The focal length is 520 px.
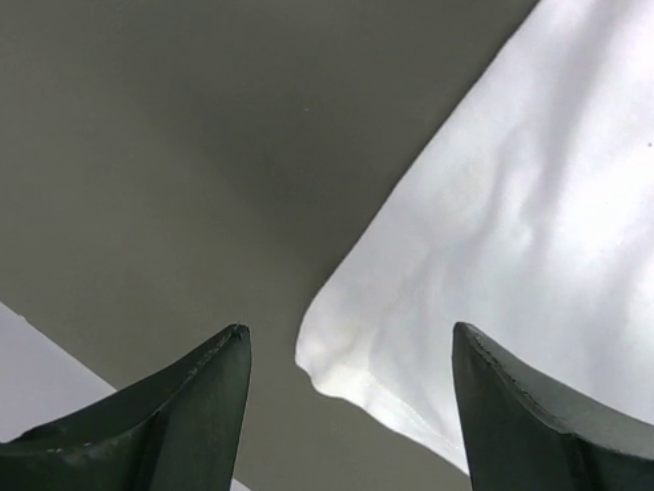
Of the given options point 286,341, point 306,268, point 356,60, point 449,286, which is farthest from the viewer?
point 286,341

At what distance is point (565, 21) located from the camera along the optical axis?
0.17m

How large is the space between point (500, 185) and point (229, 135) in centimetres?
11.7

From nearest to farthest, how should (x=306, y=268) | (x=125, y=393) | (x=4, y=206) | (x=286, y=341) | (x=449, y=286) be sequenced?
(x=125, y=393) < (x=449, y=286) < (x=306, y=268) < (x=286, y=341) < (x=4, y=206)

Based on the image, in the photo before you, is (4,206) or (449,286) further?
(4,206)

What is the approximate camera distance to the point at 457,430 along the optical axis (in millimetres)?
250

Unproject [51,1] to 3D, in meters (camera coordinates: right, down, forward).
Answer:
(-0.121, -0.107, 0.236)

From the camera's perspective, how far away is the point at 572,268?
7.74 inches

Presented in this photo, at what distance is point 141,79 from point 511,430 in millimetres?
214

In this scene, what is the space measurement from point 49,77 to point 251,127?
10.8 centimetres

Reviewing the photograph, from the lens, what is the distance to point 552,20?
167 mm

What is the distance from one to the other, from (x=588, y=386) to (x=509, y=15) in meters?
0.15

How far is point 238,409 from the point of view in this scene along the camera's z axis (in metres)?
0.14

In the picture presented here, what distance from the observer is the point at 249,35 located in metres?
0.21

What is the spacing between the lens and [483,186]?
0.20m

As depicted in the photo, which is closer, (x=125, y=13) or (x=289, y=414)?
(x=125, y=13)

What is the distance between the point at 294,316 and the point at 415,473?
0.368 feet

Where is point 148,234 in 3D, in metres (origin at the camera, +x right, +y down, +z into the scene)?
(-0.093, -0.005, 0.273)

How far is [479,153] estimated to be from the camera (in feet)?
0.63

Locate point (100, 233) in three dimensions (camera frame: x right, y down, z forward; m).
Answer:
(-0.123, -0.006, 0.286)

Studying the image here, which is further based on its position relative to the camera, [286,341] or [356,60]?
[286,341]

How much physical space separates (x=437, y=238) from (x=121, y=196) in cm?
16.2

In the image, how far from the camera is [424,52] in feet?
0.62
